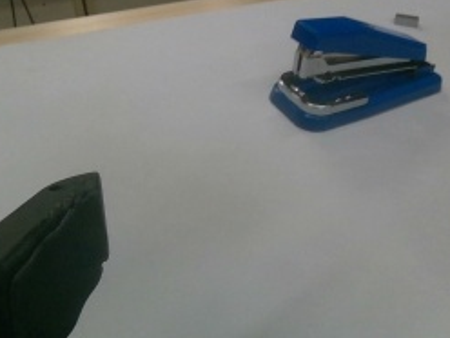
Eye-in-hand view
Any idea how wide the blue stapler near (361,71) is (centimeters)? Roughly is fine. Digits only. 7
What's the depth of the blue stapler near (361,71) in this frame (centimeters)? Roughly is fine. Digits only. 27
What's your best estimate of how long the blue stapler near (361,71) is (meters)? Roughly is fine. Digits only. 0.11
